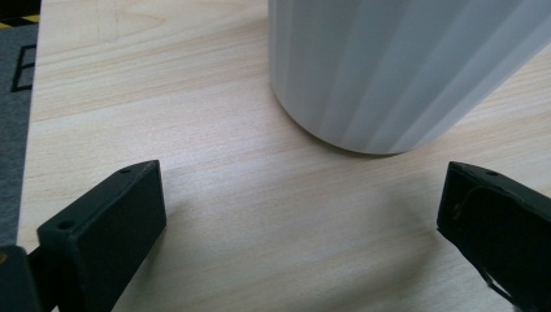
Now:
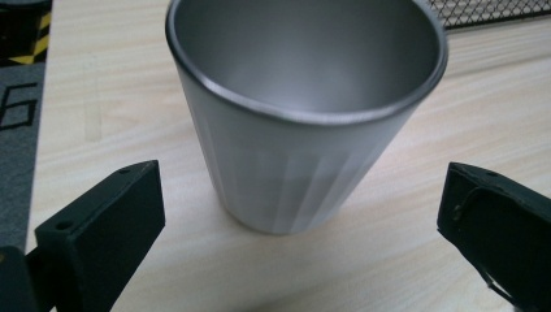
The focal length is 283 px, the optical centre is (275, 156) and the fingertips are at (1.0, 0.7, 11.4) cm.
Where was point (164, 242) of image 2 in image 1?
[208, 163]
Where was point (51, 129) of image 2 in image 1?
[54, 27]
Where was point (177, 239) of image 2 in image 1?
[225, 160]
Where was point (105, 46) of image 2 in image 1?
out of view
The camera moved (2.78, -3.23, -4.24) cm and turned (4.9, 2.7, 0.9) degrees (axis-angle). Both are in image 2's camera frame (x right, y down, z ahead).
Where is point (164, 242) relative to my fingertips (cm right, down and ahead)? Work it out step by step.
Match in image 1: (208, 163)
Lens distortion: small
Without the rotation = (208, 163) rotated by (-4.9, -2.7, -0.9) degrees = (194, 189)
Parallax in y = 189 - 242 = -53 px
Pixels from centre = 189 - 156 = 33 px
Depth = (focal length * move down - pixels from centre * move ahead) / parallax = (283 * (-3.23) - 33 * (-4.24)) / (-53) = (-914.09 - (-139.92)) / (-53) = -774.17 / (-53) = 14.6 cm
Right of the camera = (x - centre x) * depth / focal length = (164 - 275) * 14.6 / 283 = -5.7 cm
Down from the camera = (y - centre y) * depth / focal length = (242 - 156) * 14.6 / 283 = 4.4 cm
From the fingertips = (right, down, depth) - fingertips = (-5.7, 4.4, 14.6) - (1.0, 0.7, 11.4) = (-6.7, 3.7, 3.2) cm
Is that point where the fingertips would close? no
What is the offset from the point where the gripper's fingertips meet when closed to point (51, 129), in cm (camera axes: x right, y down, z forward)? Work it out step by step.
Match in image 1: (54, 27)
Lens distortion: small
Without the rotation = (54, 27) rotated by (-4.9, -2.7, -0.9) degrees = (38, 54)
Parallax in y = 54 - 129 = -75 px
Pixels from centre = 54 - 156 = -102 px
Depth = (focal length * move down - pixels from centre * move ahead) / parallax = (283 * (-3.23) - (-102) * (-4.24)) / (-75) = (-914.09 - 432.48) / (-75) = -1346.57 / (-75) = 18.0 cm
Right of the camera ~ -14.4 cm
Down from the camera ~ -1.7 cm
From the fingertips = (right, down, depth) - fingertips = (-14.4, -1.7, 18.0) - (1.0, 0.7, 11.4) = (-15.4, -2.4, 6.6) cm
Is that point where the fingertips would close? no
